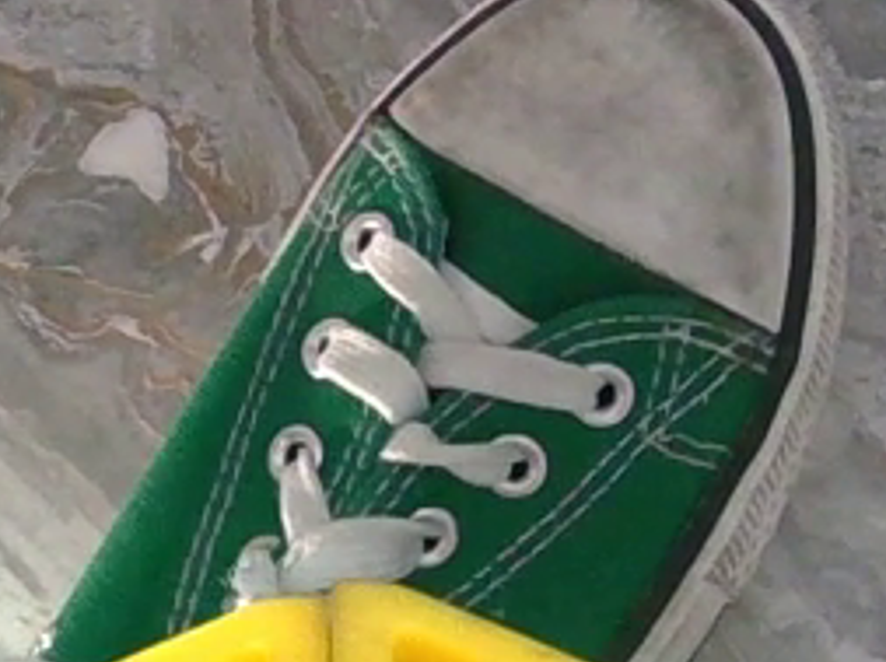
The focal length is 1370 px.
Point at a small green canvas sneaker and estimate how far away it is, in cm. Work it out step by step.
Position in the image: (513, 387)
Opposite edges: (279, 252), (764, 541)
Size in pixels = √((764 - 279)² + (541 - 252)²) = 565 px
True size ≈ 8.7 cm
Depth = focal length × true size / size in pixels = 1370 × 8.7 / 565 = 21.1 cm
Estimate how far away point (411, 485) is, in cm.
20.2
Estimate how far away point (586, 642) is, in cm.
20.0
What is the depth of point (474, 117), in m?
0.221
